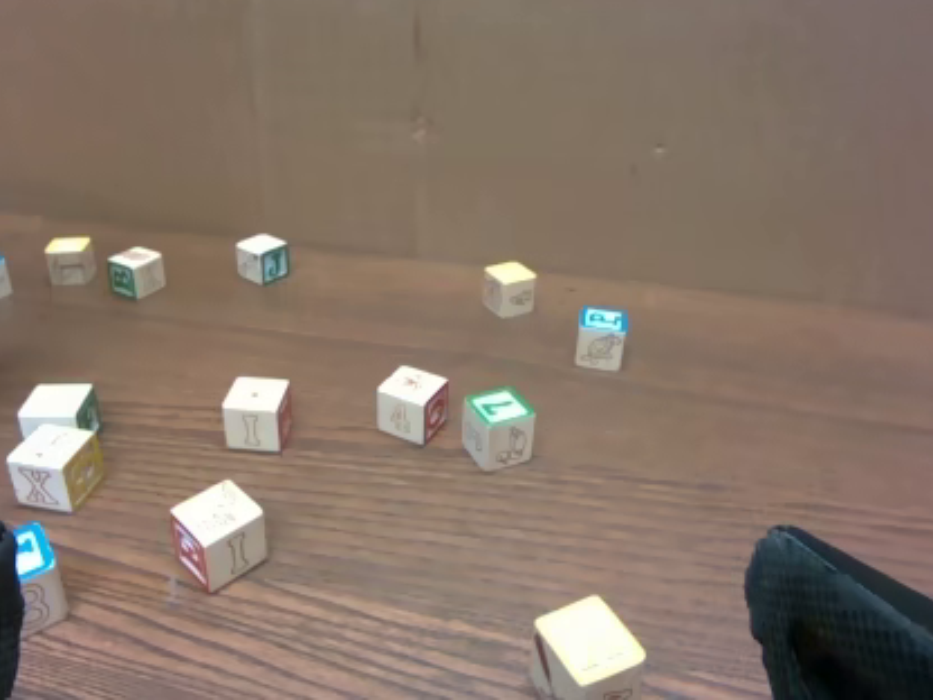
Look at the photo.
**Could the gripper sweep through the whole left half of the photo and hit the white cube at x=220, y=539?
[A] yes [B] no**
[A] yes

**In the camera view, does sliding the white cube at x=220, y=539 toward the pale yellow cube at x=584, y=658 mean moving it right or left?
[A] right [B] left**
[A] right

